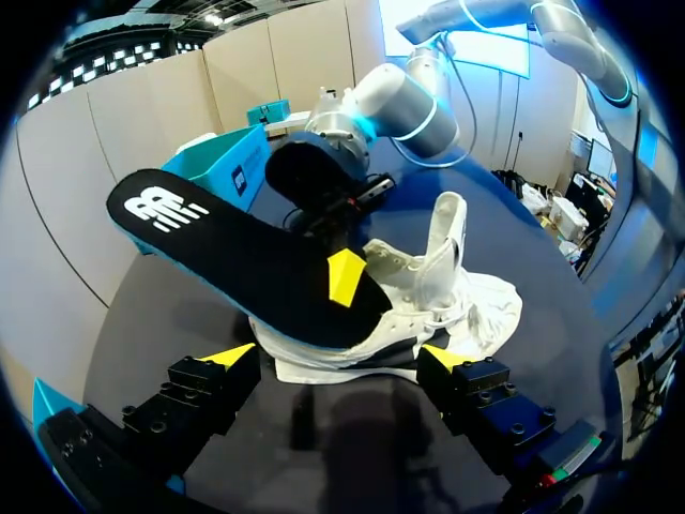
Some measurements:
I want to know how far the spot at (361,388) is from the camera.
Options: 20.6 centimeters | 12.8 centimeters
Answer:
20.6 centimeters
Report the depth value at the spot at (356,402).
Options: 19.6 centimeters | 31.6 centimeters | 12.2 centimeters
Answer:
19.6 centimeters
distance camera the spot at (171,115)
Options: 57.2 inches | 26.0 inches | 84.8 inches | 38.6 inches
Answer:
57.2 inches
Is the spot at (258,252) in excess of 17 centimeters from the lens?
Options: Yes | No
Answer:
No
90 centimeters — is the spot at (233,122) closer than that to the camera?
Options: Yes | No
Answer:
No
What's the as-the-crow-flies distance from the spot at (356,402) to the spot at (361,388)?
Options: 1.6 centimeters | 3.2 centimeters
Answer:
1.6 centimeters
